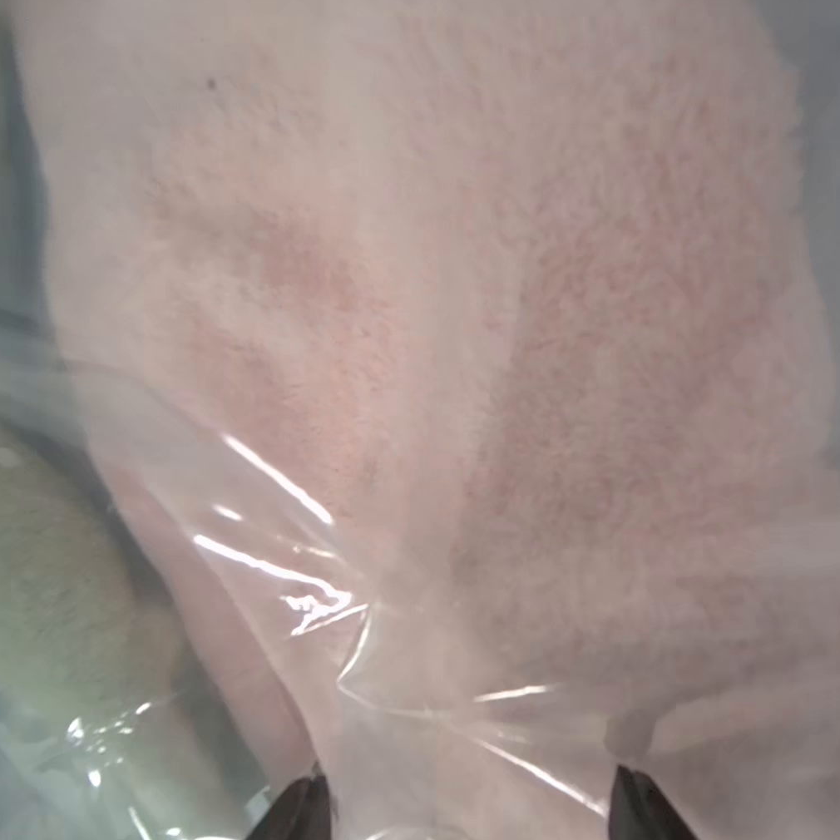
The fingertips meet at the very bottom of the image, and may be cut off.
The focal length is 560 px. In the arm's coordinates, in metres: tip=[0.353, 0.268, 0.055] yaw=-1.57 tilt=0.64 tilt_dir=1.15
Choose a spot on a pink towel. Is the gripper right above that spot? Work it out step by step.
Pink towel: pixel (426, 234)
Where the gripper would land: (563, 709)
Offset right in the picture ~ -0.010 m
Offset up in the picture ~ 0.087 m
Picture right, in the arm's axes = (cos(yaw), sin(yaw)) = (cos(-1.57), sin(-1.57)) = (0.001, -1.000)
Picture up, in the arm's axes = (-sin(yaw), cos(yaw)) = (1.000, 0.001)
Move = offset right * picture right + offset up * picture up = -0.010 * (0.001, -1.000) + 0.087 * (1.000, 0.001) = (0.087, 0.010) m
Target = tip + move = (0.353, 0.268) + (0.087, 0.010) = (0.440, 0.278) m
Distance to move = sqrt(0.087**2 + 0.010**2) = 0.088 m
Lined up (within 0.02 m)? 0.088 >= 0.02, so no
